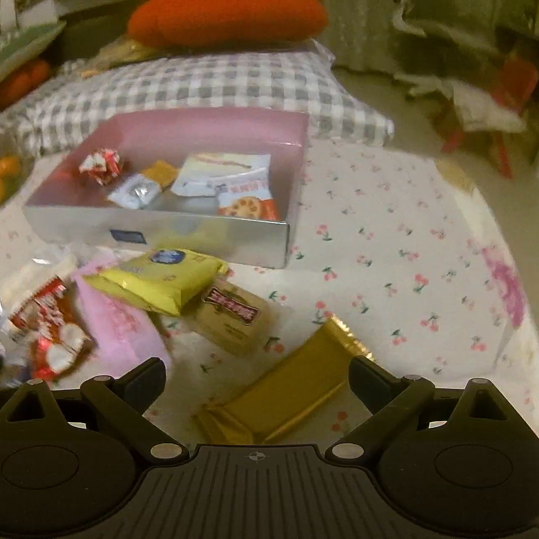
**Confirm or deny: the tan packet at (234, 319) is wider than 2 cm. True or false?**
True.

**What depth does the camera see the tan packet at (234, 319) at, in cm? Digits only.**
18.6

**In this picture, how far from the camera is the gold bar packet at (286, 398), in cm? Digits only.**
17.4

